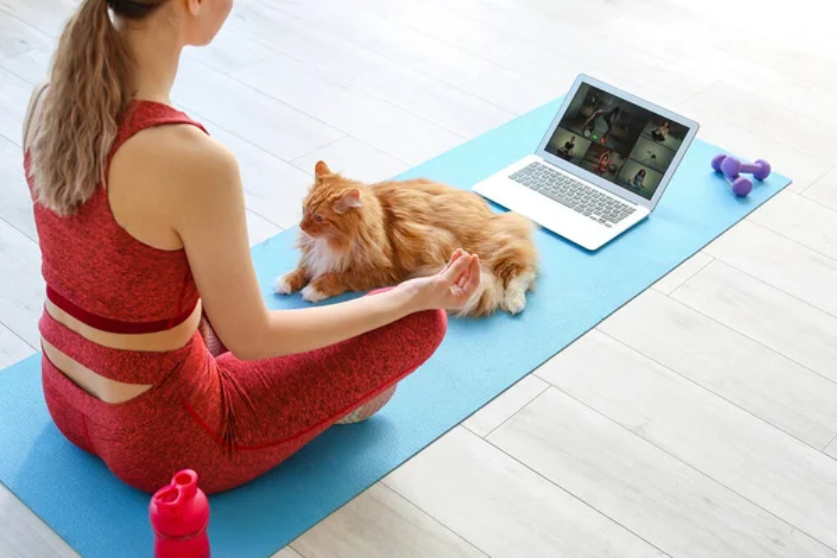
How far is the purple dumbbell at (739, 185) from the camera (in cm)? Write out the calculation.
Edges: (727, 181), (752, 181)
Physical span ~ 6.5 cm
Span in the image = 752 - 727 = 25 px
Focal length ~ 1020 px
Depth = focal length * physical span / span in the image = 1020 * 6.5 / 25 = 265.2 cm
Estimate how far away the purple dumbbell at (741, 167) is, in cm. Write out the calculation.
Edges: (711, 163), (770, 172)
Physical span ~ 16.0 cm
Span in the image = sqrt((770 - 711)**2 + (172 - 163)**2) = 60 px
Depth = focal length * physical span / span in the image = 1020 * 16.0 / 60 = 272.0 cm
